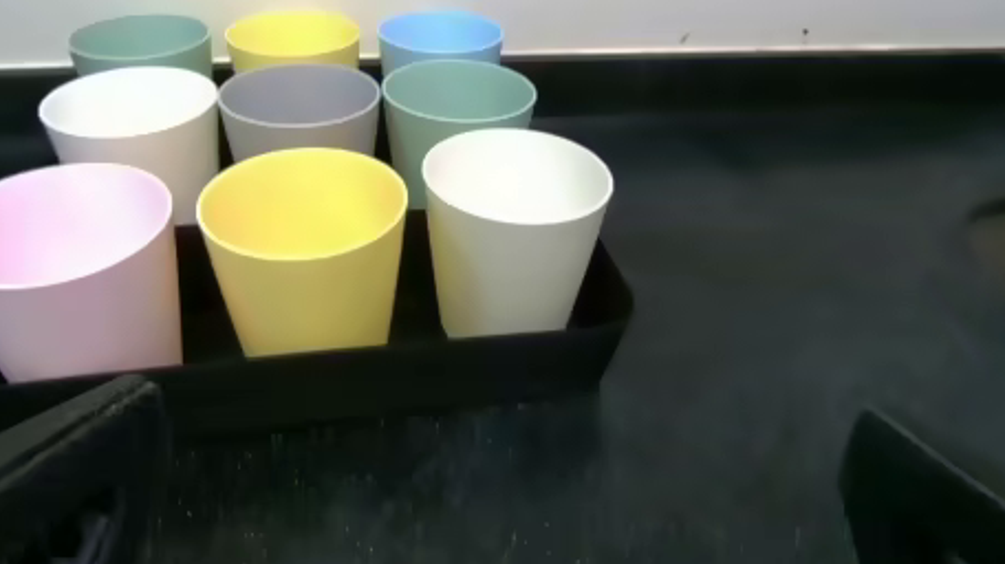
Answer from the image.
Is the yellow cup at pixel (303, 205) narrow enough relative to a 3 centimeters gripper opening?
Answer: No.
Down or up in the picture: which way must the black tray at pixel (234, 393) go to end up at the yellow cup at pixel (303, 205)?
Answer: up
Considering only horizontal position, should the yellow cup at pixel (303, 205) be moved right or left to be centred in the frame?
Answer: right
